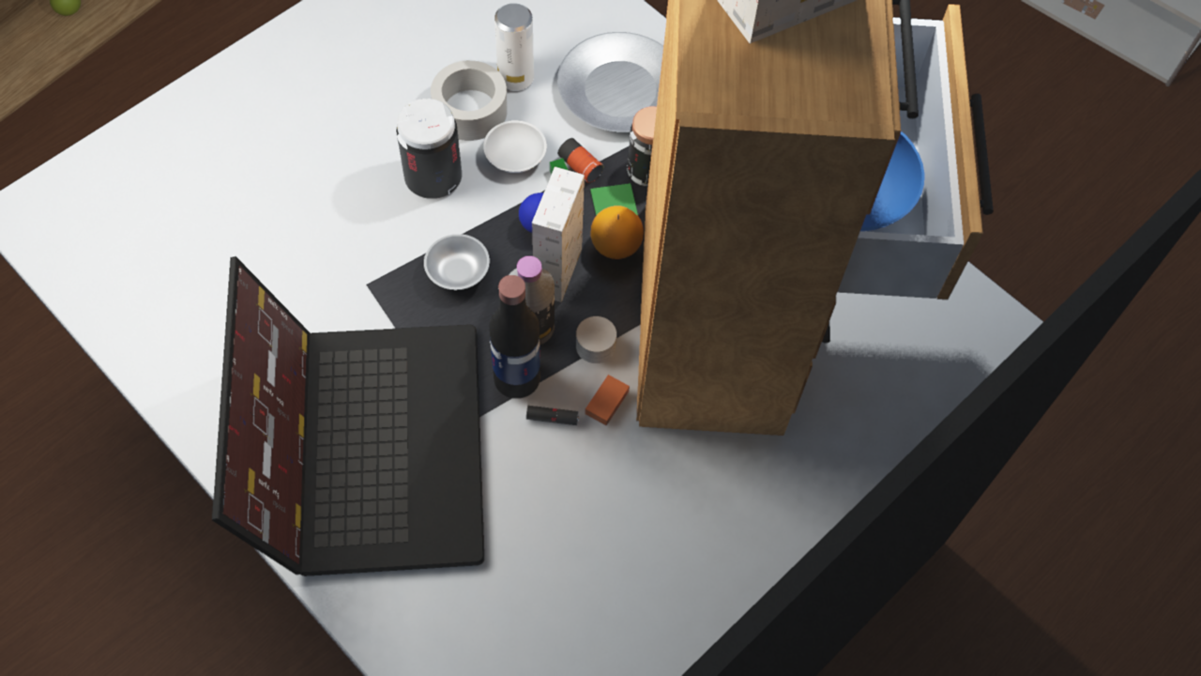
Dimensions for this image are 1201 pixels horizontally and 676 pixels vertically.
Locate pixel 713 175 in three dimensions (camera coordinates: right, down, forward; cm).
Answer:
(10.2, -14.7, 118.3)

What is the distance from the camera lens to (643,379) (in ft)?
5.138

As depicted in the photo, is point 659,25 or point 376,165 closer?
point 376,165

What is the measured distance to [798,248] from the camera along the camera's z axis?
1281mm

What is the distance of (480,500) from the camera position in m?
1.598

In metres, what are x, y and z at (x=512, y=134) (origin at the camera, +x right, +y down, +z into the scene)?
(-0.125, -0.289, 1.869)

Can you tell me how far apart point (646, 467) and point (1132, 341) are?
4.608ft

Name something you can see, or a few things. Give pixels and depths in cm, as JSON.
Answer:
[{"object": "tile", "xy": [613, 197], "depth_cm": 182.7}]

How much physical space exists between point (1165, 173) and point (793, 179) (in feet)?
6.376

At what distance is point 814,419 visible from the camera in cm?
168.0

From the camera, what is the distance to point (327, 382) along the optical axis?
166.7 cm

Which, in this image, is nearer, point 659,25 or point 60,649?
point 659,25

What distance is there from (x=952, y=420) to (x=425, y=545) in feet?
2.209

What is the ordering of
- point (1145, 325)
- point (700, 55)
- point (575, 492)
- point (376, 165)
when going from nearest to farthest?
1. point (700, 55)
2. point (575, 492)
3. point (376, 165)
4. point (1145, 325)

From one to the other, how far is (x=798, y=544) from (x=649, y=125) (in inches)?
22.99

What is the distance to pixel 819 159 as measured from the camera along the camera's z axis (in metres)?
1.153

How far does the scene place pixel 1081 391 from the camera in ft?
8.379

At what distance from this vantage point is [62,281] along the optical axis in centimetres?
174.2
